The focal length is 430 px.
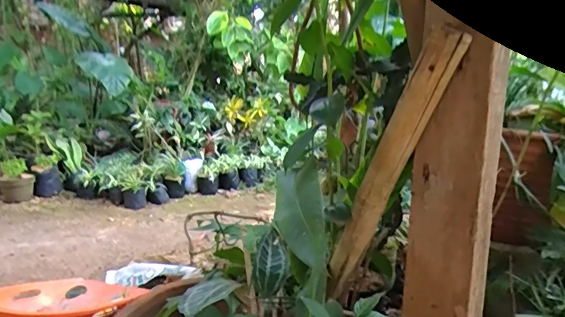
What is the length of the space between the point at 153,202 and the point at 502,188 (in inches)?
73.25

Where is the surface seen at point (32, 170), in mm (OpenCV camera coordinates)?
(-1272, 60, 2183)

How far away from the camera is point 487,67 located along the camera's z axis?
603mm

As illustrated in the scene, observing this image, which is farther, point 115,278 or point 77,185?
point 77,185

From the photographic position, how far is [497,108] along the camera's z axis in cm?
62.0

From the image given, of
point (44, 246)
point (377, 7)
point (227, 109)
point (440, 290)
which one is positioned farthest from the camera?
point (227, 109)

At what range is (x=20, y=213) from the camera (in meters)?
2.164

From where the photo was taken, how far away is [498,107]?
2.042 ft

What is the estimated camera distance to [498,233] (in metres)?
1.057

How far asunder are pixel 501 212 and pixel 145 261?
1.202 m

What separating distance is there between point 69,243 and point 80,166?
835 millimetres

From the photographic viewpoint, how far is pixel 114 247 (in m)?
1.822

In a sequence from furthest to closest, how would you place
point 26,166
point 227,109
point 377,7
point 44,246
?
point 227,109
point 26,166
point 44,246
point 377,7

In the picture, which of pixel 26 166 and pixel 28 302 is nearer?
pixel 28 302

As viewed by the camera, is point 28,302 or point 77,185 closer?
point 28,302

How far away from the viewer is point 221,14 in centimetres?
281.3

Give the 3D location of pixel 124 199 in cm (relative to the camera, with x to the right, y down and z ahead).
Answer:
(-85.4, 21.9, 231.5)

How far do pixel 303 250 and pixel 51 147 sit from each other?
2346 millimetres

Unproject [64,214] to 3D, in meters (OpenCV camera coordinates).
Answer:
(-1.130, 0.289, 2.221)

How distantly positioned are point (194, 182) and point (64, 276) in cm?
97.2

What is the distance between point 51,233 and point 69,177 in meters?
0.453

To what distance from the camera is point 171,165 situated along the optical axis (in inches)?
92.65

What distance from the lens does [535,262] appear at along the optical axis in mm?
1091
